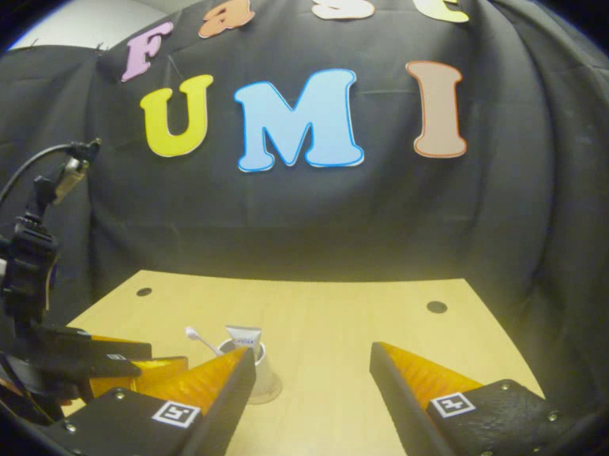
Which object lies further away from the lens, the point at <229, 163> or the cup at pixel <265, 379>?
The point at <229, 163> is further away.
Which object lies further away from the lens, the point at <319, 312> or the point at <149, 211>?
The point at <149, 211> is further away.
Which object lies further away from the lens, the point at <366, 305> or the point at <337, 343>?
The point at <366, 305> is further away.
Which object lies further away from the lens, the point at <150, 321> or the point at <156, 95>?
The point at <156, 95> is further away.
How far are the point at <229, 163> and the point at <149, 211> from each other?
Straight line: 38.9 cm.
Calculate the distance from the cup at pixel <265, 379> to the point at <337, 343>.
Approximately 17.9 cm.
